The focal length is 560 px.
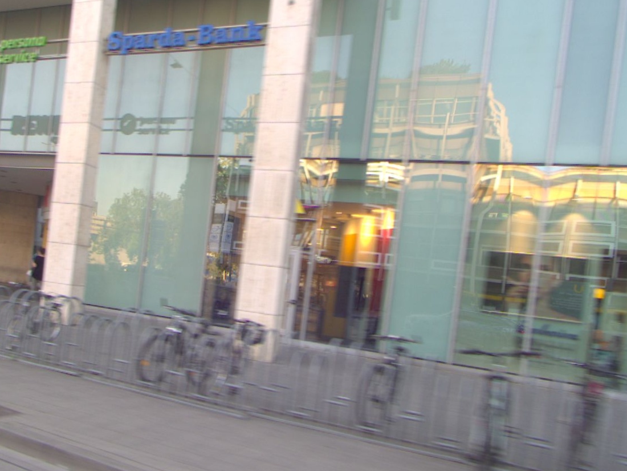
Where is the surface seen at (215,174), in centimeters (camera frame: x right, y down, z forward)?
(-268, -158, 1534)

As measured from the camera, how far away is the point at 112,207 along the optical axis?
1622 centimetres

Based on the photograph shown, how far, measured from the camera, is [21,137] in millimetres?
17537

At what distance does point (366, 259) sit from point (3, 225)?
35357 millimetres

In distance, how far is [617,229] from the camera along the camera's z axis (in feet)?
162

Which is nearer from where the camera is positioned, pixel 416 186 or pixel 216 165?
pixel 416 186

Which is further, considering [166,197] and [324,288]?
[324,288]

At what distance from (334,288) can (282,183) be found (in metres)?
6.40

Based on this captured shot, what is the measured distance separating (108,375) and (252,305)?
3953 millimetres

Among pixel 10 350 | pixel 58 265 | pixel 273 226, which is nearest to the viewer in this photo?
pixel 10 350

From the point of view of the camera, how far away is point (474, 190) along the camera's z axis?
532 inches

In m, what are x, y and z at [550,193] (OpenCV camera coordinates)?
(5.03, -0.82, 13.09)

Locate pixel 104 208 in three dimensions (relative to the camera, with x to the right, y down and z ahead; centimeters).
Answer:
(-623, -81, 1628)

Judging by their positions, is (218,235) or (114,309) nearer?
(114,309)

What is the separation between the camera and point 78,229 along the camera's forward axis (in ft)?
41.1

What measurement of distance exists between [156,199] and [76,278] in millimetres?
3914

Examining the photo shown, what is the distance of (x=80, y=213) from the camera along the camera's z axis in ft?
41.3

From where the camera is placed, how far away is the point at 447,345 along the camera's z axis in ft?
43.2

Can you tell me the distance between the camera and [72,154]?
1279 centimetres

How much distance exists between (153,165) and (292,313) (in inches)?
229

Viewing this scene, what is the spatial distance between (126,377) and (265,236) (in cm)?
441

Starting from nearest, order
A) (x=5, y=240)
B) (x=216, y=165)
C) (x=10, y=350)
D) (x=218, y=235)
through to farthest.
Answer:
(x=10, y=350), (x=216, y=165), (x=5, y=240), (x=218, y=235)

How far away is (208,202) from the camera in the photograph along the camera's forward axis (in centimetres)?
1534
